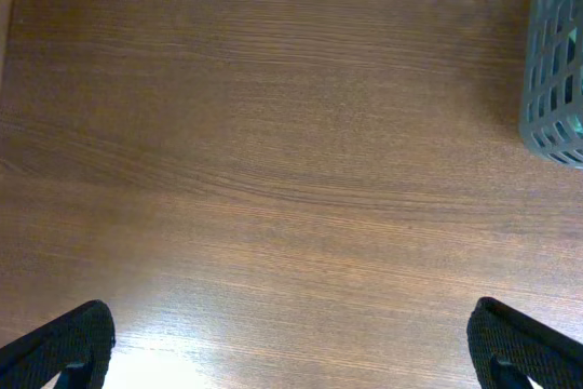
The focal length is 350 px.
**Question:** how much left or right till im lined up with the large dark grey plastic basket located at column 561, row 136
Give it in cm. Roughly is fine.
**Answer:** right: 22 cm

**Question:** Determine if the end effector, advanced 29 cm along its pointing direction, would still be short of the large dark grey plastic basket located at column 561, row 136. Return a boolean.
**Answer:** false

